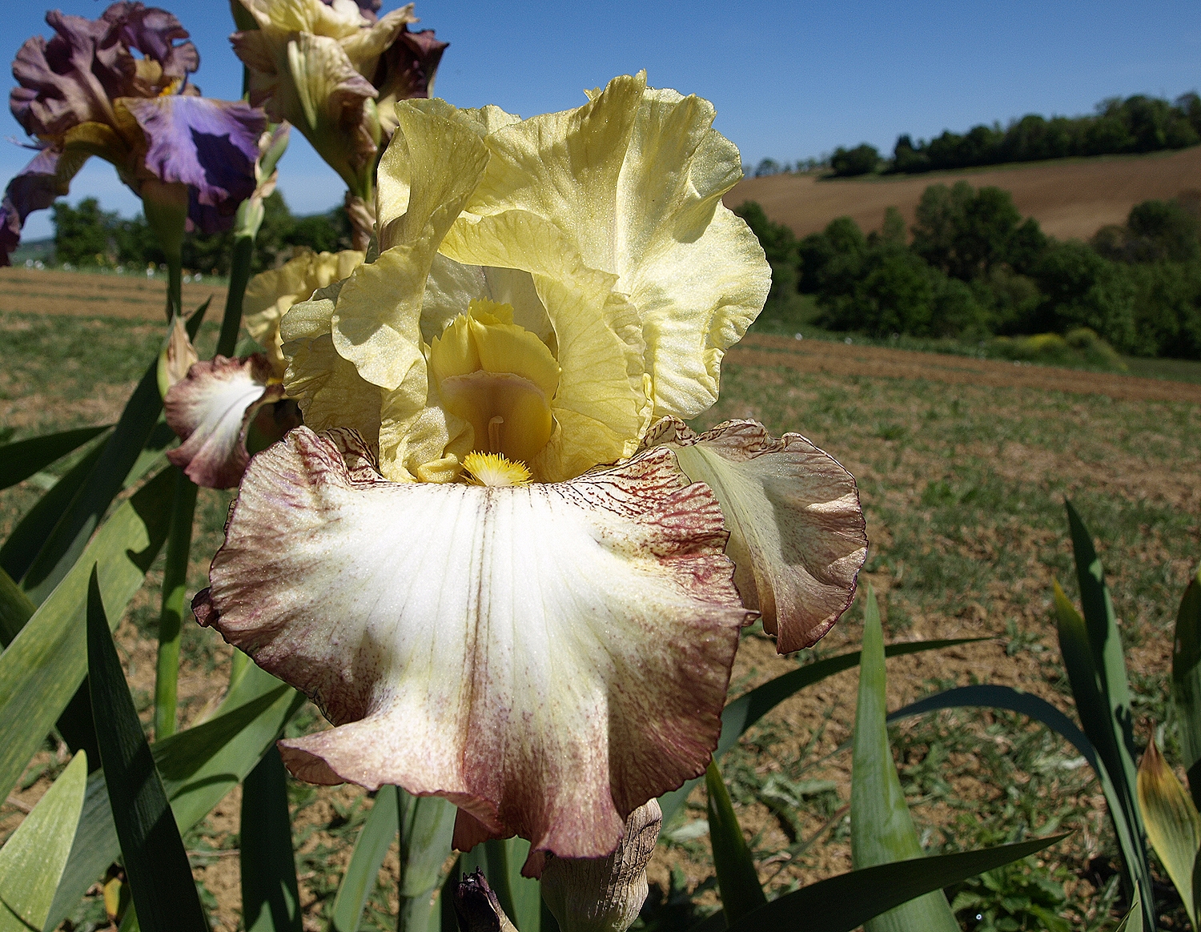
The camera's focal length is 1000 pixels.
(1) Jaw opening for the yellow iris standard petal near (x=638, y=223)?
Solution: 0.059m
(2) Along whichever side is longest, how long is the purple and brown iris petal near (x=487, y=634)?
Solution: 0.084m
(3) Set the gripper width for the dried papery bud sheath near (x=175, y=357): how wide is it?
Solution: 0.013m
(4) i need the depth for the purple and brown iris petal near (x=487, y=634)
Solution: 0.159m
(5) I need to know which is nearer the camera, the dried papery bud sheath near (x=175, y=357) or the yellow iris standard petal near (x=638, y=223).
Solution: the yellow iris standard petal
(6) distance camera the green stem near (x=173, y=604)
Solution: 0.319m
